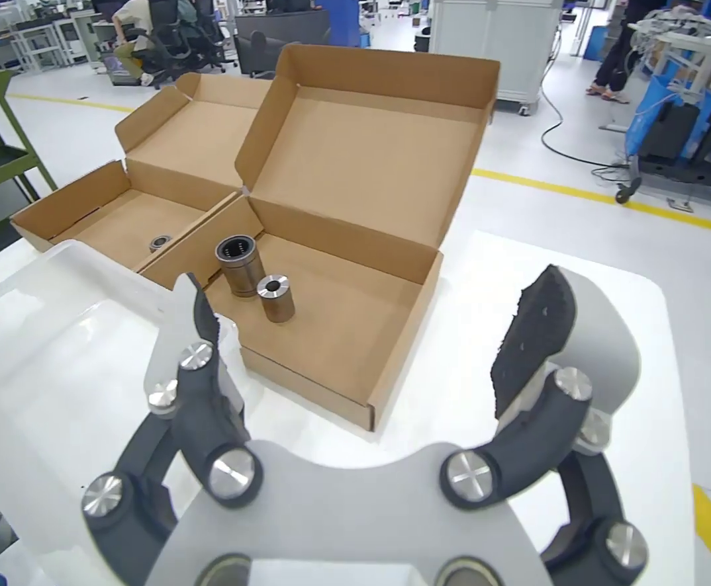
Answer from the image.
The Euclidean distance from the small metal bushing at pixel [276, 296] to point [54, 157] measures 294 cm.
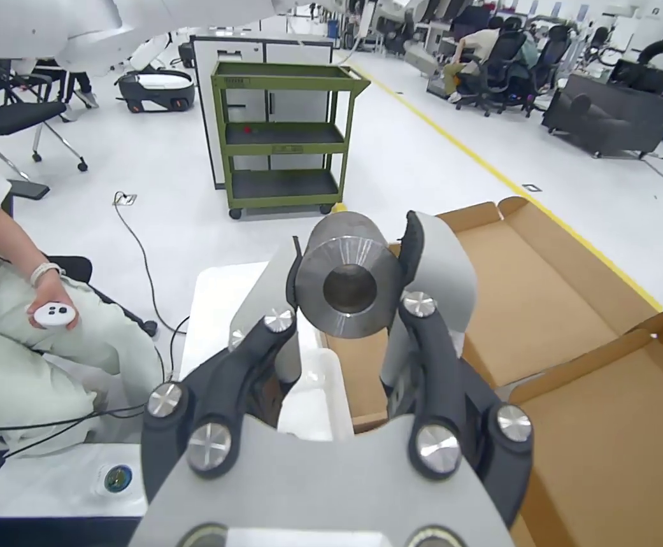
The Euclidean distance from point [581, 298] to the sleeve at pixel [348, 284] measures 55 cm.
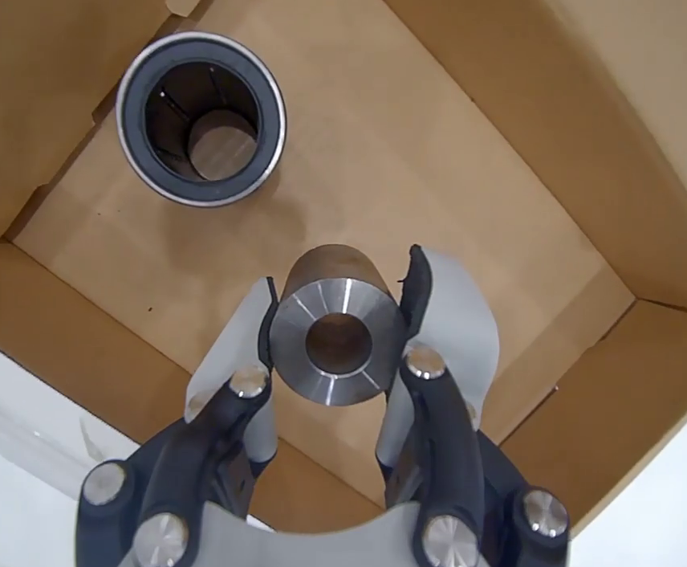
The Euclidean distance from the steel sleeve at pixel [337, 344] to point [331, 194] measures 10 cm.
